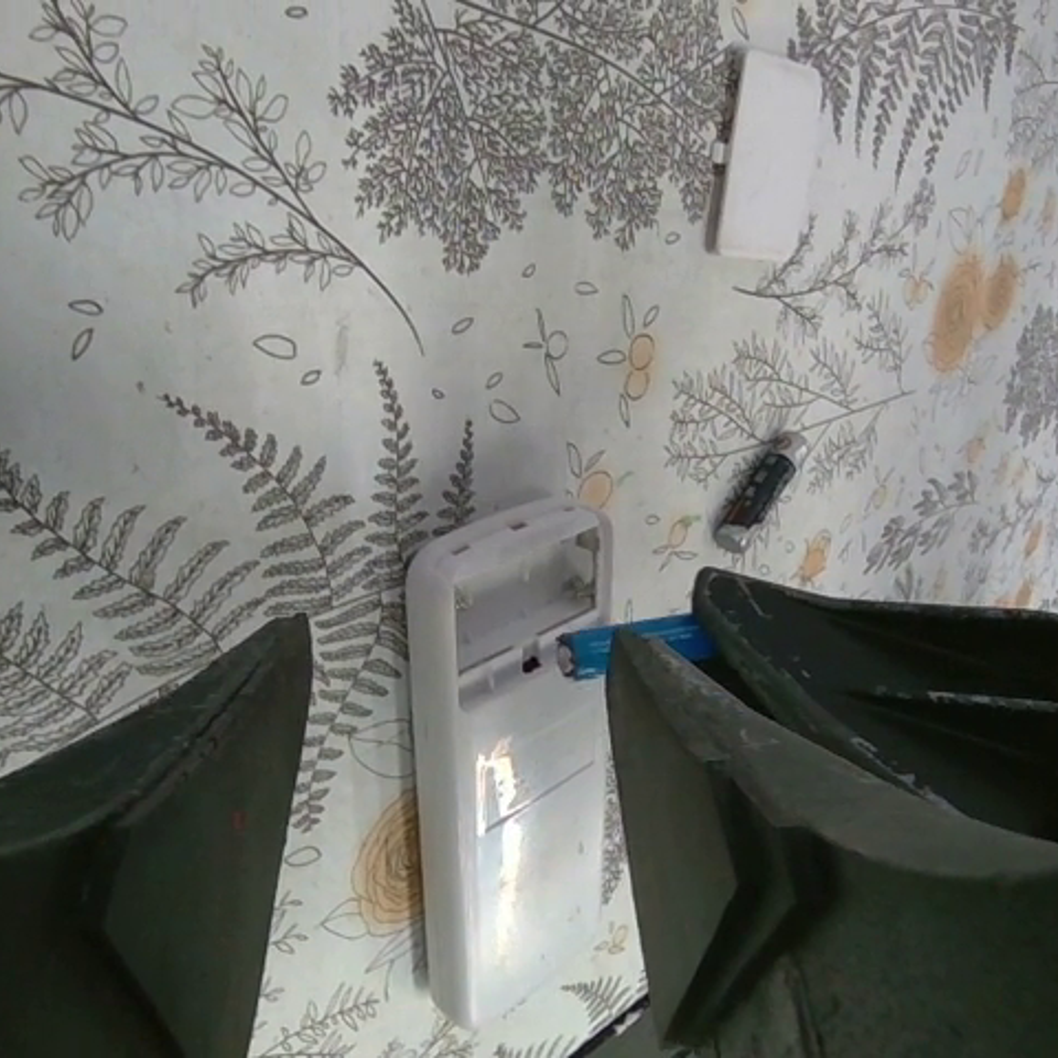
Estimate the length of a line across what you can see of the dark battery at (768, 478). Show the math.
Actual span ≈ 4.1 cm
Endpoints: (722, 546), (797, 437)
Apparent span = √((797 − 722)² + (546 − 437)²) = 132 px
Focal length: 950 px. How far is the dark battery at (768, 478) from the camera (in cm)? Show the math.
Depth = focal length × actual span / apparent span = 950 × 4.1 / 132 = 29.5 cm
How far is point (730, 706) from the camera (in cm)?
10.8
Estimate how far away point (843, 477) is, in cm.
33.2
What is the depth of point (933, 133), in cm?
31.1
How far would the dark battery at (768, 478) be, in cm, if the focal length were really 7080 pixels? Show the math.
Depth = focal length × actual span / apparent span = 7080 × 4.1 / 132 = 219.9 cm
